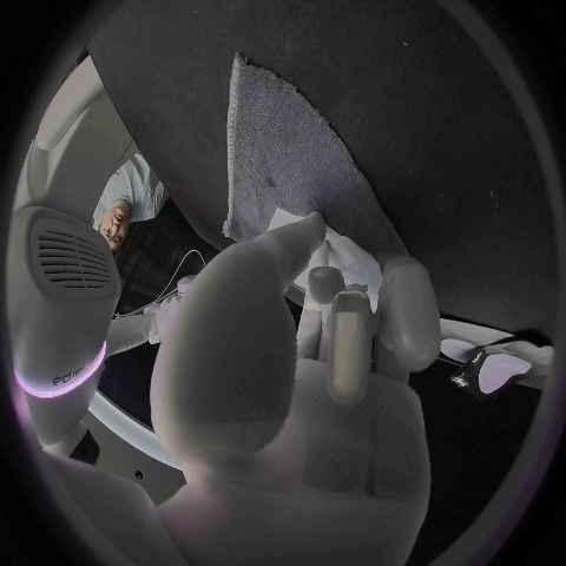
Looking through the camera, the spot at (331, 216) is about 0.108 m away.
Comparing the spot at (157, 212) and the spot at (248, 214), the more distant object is the spot at (157, 212).
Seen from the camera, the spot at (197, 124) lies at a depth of 0.087 m.
